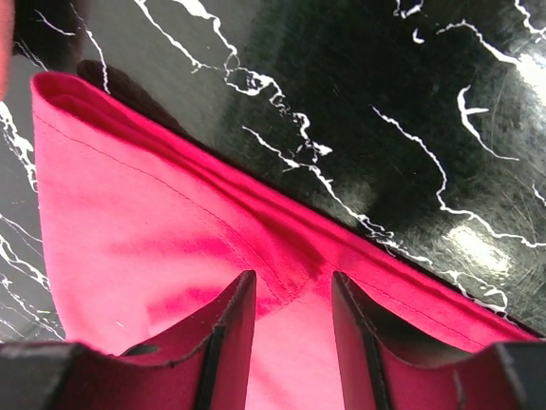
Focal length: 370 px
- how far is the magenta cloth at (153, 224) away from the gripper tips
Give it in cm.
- 7.5 centimeters
